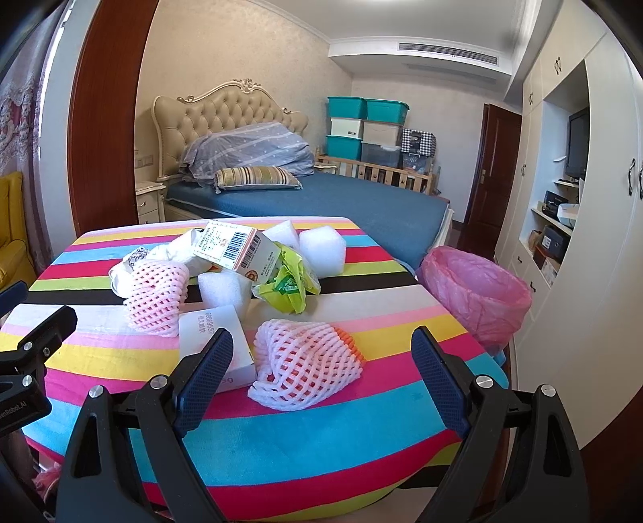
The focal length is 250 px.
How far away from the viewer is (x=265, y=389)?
0.183 m

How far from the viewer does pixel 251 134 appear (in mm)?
1838

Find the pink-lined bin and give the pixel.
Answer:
(478, 289)

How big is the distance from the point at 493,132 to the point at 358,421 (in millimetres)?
4162

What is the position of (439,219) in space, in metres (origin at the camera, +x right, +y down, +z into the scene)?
(0.748, -0.300, 1.477)

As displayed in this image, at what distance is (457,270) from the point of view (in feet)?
1.729

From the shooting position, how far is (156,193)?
1.454 meters

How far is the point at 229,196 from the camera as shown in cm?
136.9

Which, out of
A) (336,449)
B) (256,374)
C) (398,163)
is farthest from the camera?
(398,163)

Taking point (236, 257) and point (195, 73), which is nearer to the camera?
point (236, 257)

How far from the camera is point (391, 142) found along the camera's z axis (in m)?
3.045

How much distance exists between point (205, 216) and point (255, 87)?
1.720m

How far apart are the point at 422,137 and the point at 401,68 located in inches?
58.14

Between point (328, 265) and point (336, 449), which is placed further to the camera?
point (328, 265)

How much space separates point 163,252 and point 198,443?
24.9cm

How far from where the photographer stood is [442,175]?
142.36 inches

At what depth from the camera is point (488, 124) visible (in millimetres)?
2695

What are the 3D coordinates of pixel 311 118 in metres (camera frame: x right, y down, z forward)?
(-0.189, -2.150, 3.178)
